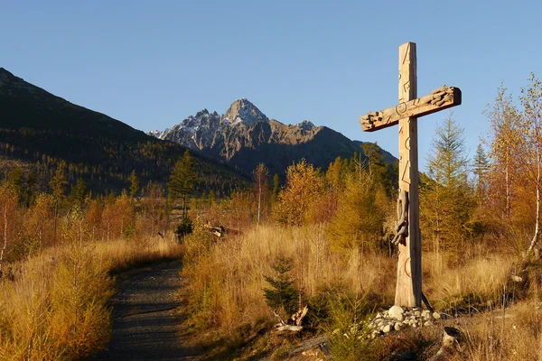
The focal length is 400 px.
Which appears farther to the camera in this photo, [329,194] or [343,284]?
[329,194]

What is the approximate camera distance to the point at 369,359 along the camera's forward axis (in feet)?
13.2

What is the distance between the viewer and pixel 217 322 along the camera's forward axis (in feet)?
25.6

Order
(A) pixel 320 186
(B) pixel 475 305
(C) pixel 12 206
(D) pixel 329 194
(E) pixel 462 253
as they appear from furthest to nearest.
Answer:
(A) pixel 320 186
(D) pixel 329 194
(C) pixel 12 206
(E) pixel 462 253
(B) pixel 475 305

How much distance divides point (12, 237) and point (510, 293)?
12708mm

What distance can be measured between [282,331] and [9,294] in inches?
194

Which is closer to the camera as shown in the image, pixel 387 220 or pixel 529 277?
pixel 529 277

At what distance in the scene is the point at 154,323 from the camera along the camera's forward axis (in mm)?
8648

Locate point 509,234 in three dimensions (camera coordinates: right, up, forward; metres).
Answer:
(6.06, -1.36, 10.06)

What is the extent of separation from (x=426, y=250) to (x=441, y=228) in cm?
71

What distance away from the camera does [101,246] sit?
12445 mm

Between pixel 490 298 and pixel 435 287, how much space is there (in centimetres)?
110

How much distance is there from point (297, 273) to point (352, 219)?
2.89 meters

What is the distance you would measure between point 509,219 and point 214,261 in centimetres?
825

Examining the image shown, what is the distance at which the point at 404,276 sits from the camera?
5.58 m

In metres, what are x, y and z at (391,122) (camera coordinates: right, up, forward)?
(1.83, 0.89, 6.03)

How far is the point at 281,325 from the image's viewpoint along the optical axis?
6441 millimetres

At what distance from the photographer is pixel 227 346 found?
269 inches

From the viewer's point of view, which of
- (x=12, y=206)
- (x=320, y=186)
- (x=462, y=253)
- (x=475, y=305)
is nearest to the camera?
(x=475, y=305)

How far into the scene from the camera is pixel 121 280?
12.7 metres

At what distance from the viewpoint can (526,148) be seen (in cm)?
1061

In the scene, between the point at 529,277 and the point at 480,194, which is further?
the point at 480,194

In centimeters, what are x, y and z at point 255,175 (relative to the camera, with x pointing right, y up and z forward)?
(-112, 35, 2798)
